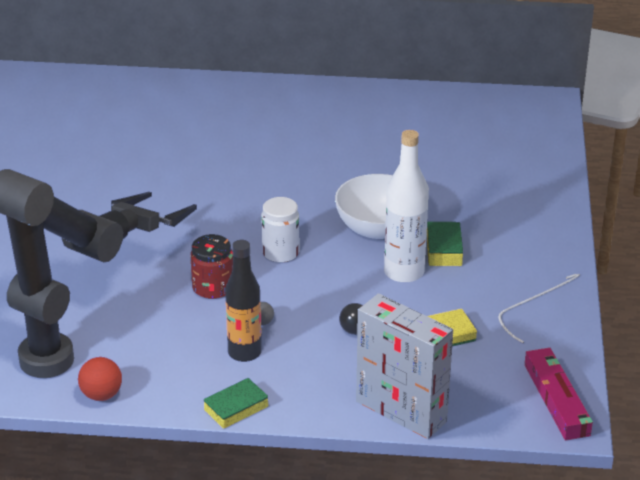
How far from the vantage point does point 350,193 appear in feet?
9.99

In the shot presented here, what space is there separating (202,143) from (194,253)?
530mm

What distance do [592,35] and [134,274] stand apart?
1.61 meters

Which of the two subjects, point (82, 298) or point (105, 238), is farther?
point (82, 298)

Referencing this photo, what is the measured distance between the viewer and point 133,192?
3.12m

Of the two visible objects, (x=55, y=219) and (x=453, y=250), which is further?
(x=453, y=250)

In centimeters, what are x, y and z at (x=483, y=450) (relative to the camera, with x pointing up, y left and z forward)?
(-34.4, -26.7, 252.7)

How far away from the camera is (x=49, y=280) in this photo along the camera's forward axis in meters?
2.58

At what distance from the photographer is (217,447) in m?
3.40

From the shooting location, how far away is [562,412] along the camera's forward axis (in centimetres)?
254.4

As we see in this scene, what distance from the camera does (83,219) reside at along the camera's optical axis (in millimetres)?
2604

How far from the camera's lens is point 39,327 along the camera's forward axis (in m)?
2.61

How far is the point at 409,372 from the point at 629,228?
5.715 ft

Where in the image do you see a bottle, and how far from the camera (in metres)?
[406, 215], 2.794 metres

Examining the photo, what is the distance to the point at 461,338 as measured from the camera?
8.945 feet

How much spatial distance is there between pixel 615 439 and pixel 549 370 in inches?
34.07

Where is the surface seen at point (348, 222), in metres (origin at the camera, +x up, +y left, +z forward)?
(0.033, -0.054, 2.953)
